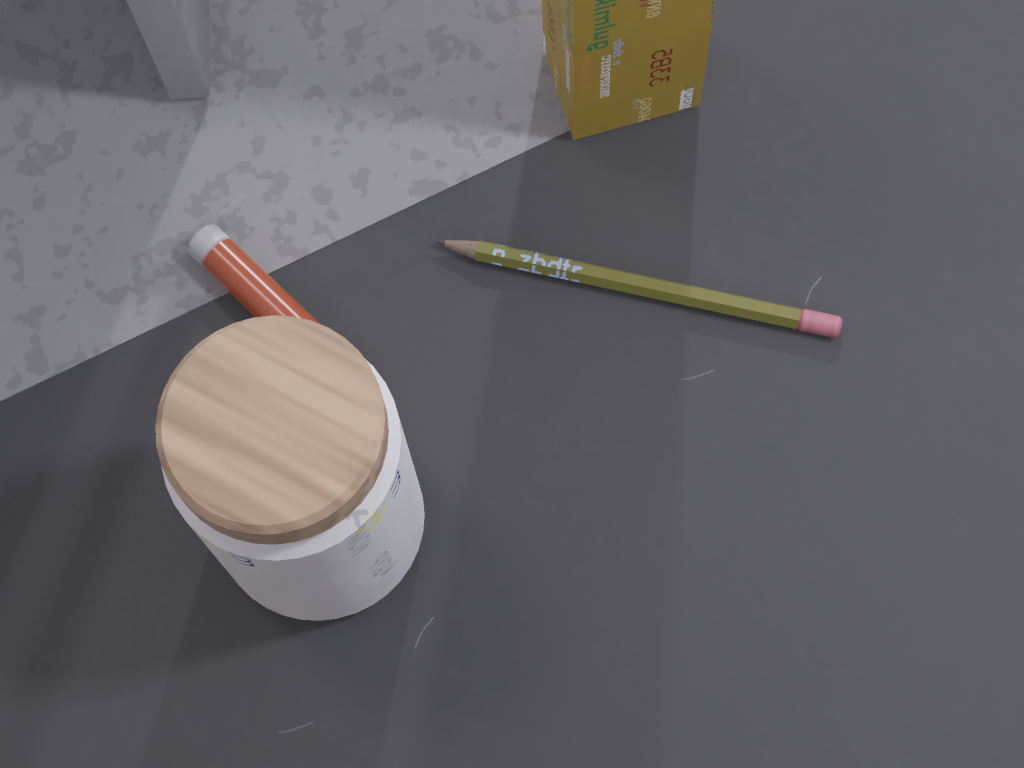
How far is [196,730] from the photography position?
54.3cm

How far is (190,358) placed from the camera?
468 millimetres

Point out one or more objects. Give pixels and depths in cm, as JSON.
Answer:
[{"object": "jar", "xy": [292, 466], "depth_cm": 45.7}]

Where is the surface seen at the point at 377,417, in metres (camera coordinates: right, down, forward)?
(-0.036, 0.009, 0.461)

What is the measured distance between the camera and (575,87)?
0.570 meters

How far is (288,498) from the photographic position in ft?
1.490

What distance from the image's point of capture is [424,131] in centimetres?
60.9

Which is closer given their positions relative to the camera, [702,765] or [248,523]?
[248,523]

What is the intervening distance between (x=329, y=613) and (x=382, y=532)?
0.188ft

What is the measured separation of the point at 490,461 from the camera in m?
0.569

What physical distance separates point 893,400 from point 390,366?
0.168 m

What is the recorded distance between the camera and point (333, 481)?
1.494ft

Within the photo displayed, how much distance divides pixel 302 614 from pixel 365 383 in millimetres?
107

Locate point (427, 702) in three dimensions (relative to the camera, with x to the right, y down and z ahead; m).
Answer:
(-0.027, 0.101, 0.544)

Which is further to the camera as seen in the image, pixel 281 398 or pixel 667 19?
pixel 667 19

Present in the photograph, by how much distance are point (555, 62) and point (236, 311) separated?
0.139 m

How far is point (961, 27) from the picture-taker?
61.7cm

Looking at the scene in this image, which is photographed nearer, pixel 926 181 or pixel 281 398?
pixel 281 398
